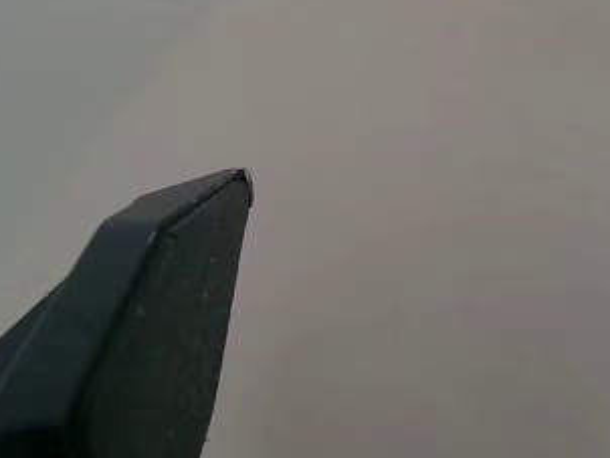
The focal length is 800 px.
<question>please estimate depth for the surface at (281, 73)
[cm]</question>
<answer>28.9 cm</answer>
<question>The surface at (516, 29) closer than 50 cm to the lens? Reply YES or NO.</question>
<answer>YES</answer>
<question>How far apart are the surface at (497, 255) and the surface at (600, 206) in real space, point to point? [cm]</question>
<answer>3.2 cm</answer>
